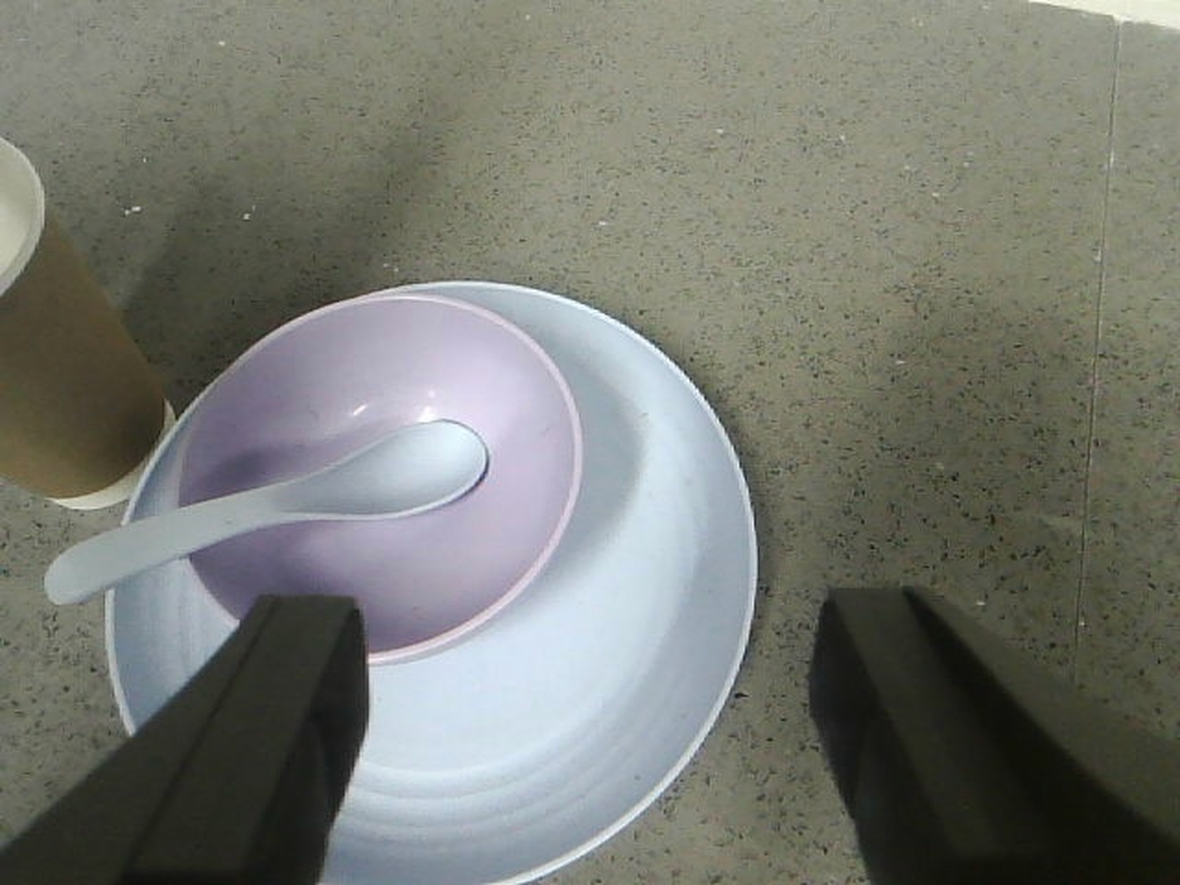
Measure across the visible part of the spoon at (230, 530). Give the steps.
Actual size: about 15.1 cm
Edge pixels: (46, 592), (484, 446)
Size in pixels = sqrt((484 - 46)^2 + (592 - 446)^2) = 462 px
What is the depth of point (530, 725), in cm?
31.0
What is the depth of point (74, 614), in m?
0.340
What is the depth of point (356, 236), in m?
0.427
